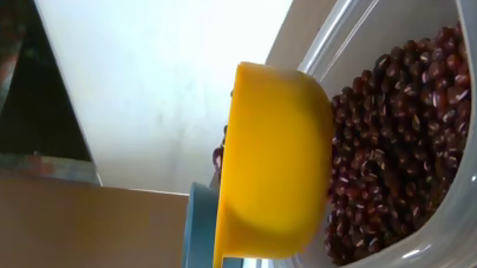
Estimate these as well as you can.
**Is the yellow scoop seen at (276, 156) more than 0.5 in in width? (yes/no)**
Yes.

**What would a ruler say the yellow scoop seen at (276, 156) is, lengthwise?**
Somewhere around 5.5 cm.

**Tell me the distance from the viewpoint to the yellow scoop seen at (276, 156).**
Its depth is about 10.2 cm.

